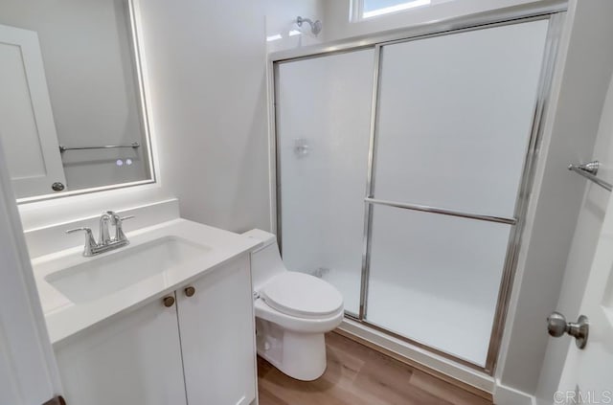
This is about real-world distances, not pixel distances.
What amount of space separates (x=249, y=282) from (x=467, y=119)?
184 cm

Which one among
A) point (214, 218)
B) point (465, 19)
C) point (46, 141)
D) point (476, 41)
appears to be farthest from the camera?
point (476, 41)

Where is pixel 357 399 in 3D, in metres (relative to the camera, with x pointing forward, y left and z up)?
(1.50, -0.26, -1.00)

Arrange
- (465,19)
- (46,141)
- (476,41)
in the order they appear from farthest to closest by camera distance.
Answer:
(476,41) → (465,19) → (46,141)

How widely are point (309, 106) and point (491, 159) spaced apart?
4.51 feet

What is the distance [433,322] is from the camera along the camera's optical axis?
2035 mm

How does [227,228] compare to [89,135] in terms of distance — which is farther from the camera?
[227,228]

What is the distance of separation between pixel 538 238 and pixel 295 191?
154 cm

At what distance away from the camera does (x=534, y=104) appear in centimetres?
127

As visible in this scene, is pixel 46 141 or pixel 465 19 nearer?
pixel 46 141

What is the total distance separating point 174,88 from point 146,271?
833 millimetres

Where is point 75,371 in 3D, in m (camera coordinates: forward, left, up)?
(0.69, 0.54, -0.40)

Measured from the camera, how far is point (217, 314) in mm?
1060

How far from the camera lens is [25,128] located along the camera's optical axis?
1009mm

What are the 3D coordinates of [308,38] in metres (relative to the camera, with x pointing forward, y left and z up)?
(2.21, -0.02, 1.22)

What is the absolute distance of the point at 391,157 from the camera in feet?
7.80

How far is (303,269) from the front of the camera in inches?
99.0

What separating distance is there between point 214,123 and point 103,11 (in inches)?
24.2

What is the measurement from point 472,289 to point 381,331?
84 cm

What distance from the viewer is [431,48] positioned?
209 cm

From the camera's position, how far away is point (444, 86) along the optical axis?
6.91 feet

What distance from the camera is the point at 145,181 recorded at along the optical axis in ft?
4.43

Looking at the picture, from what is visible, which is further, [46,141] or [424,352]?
[424,352]
